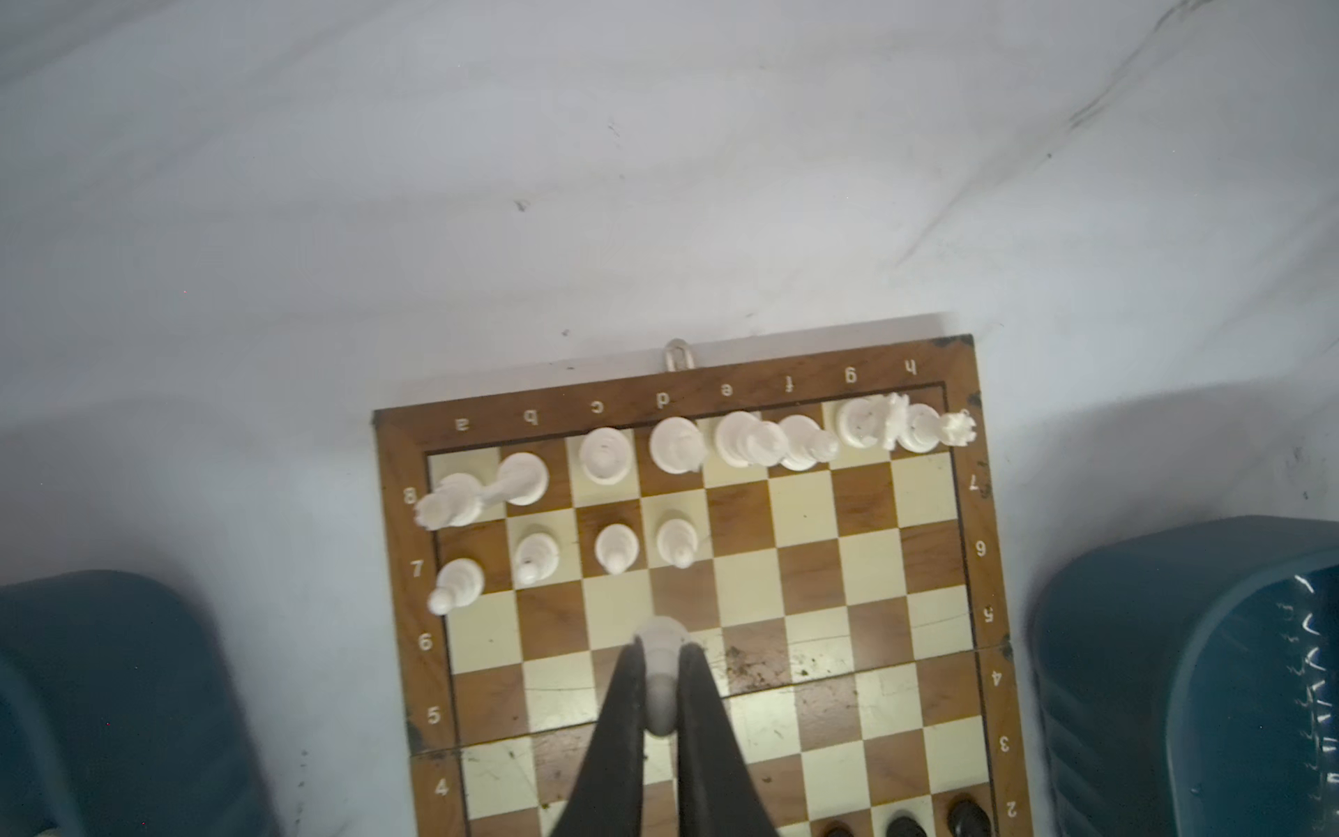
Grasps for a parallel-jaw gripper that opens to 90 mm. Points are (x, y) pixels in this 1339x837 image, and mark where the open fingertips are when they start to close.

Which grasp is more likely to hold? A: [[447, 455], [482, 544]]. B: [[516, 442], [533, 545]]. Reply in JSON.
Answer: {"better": "A", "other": "slips"}

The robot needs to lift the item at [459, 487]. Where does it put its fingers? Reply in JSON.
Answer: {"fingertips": [[435, 467], [536, 525]]}

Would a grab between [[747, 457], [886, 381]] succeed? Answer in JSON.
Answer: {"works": true}

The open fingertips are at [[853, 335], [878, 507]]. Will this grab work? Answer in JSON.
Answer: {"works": true}

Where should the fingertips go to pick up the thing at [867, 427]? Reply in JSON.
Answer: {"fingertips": [[728, 497], [914, 364]]}

